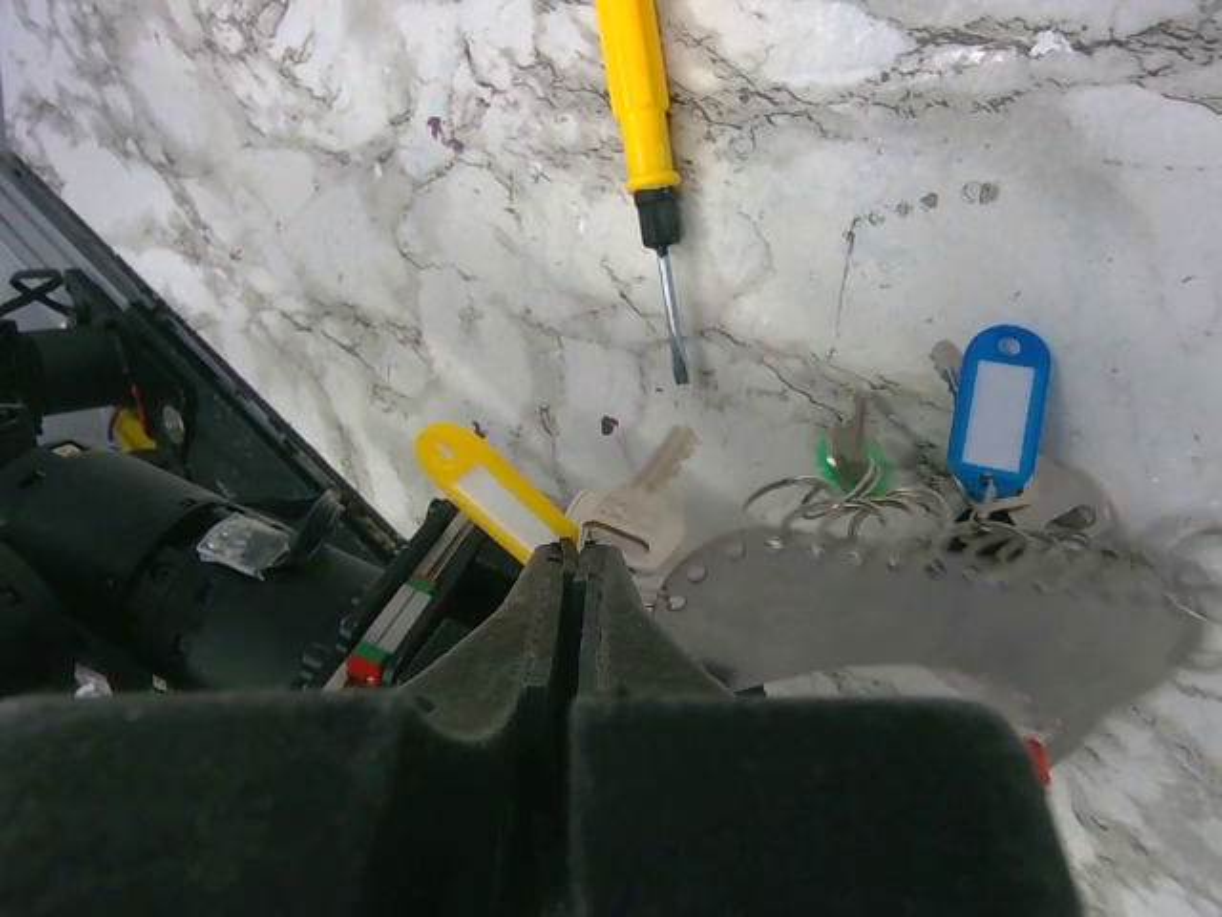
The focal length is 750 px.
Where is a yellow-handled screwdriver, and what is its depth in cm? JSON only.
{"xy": [642, 37], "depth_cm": 24.1}
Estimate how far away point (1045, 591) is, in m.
0.192
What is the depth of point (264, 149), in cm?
40.6
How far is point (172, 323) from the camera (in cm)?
52.8
